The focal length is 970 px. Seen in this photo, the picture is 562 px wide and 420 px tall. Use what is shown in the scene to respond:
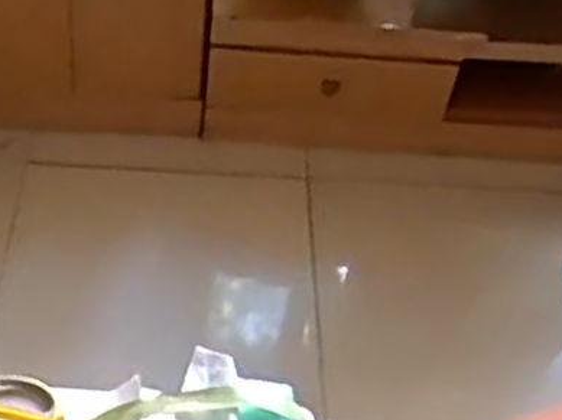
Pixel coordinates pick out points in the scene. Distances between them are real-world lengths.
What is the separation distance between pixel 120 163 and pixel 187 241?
261mm

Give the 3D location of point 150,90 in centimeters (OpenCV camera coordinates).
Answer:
(-30.3, -27.8, 223.7)

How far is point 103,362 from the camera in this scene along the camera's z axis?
246.4 cm

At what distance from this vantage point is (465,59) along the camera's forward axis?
2090 mm

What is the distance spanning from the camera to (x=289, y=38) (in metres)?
2.04

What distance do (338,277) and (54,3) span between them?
103.2cm

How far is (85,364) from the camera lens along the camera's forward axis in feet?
8.05

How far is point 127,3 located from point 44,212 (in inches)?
21.16

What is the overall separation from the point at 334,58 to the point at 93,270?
786 millimetres

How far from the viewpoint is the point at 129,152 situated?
7.329 ft

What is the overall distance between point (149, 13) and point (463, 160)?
81.3 cm

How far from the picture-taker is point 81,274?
2342 mm

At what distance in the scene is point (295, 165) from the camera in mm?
2299

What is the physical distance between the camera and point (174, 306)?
2439 mm

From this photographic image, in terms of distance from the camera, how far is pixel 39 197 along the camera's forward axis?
7.291 feet

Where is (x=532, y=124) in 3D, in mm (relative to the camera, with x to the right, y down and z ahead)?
(568, -194, 2250)

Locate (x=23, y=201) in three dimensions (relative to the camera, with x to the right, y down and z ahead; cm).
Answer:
(-59.8, -2.0, 221.9)

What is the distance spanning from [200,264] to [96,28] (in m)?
0.64
